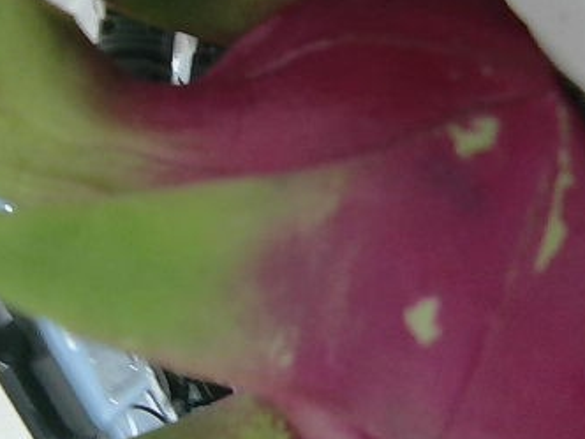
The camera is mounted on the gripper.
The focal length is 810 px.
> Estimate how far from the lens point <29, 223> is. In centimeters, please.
It's 9.0 centimeters away.
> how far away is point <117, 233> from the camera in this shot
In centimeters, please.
I'd say 8.7 centimeters.
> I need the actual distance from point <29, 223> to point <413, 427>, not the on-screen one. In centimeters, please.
That's roughly 4.7 centimeters.
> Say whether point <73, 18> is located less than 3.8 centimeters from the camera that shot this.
no
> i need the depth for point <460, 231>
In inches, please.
It's roughly 3.2 inches from the lens.
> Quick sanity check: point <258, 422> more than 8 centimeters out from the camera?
yes
